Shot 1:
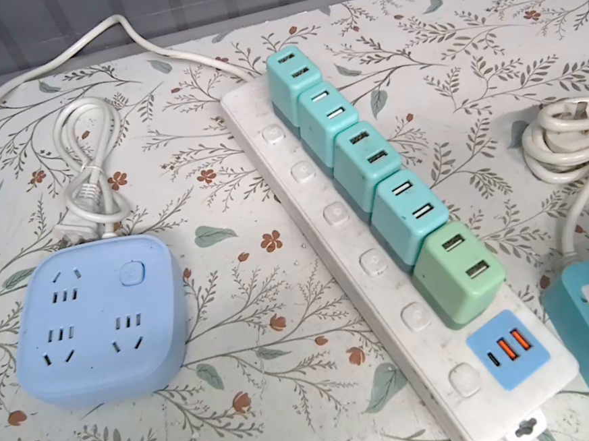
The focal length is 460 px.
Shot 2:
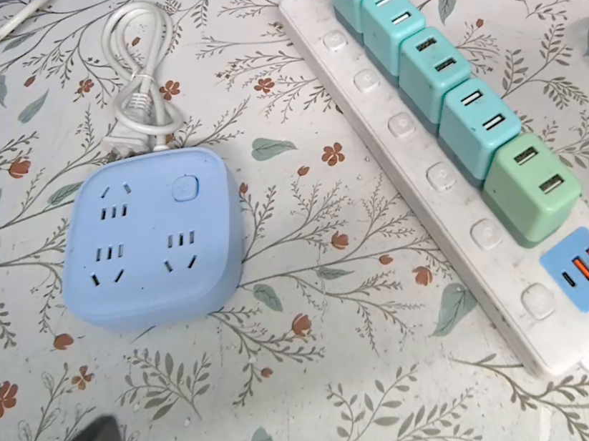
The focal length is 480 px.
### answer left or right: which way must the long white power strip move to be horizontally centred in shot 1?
left

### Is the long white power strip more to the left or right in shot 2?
right

